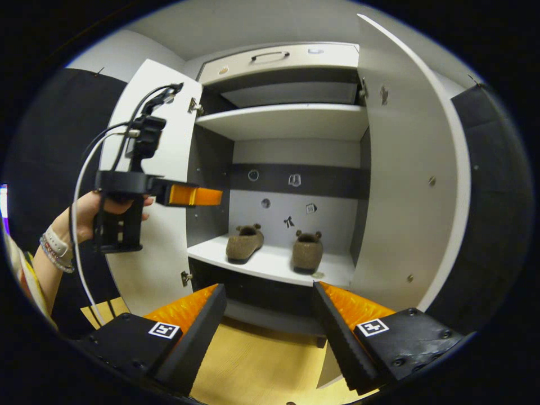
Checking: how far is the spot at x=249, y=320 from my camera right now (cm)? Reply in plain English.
From the viewpoint of this photo, the spot at x=249, y=320 is 40.6 cm away.
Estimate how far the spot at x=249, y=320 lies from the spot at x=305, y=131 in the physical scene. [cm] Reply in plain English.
A string stretched from the spot at x=305, y=131 to the spot at x=249, y=320 would measure 69.0 cm.
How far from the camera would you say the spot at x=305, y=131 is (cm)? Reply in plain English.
The spot at x=305, y=131 appears at a camera distance of 54.9 cm.
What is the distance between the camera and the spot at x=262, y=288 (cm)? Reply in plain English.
From the viewpoint of this photo, the spot at x=262, y=288 is 59.5 cm away.
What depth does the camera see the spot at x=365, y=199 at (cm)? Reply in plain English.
From the viewpoint of this photo, the spot at x=365, y=199 is 45.4 cm away.
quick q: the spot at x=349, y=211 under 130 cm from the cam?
yes
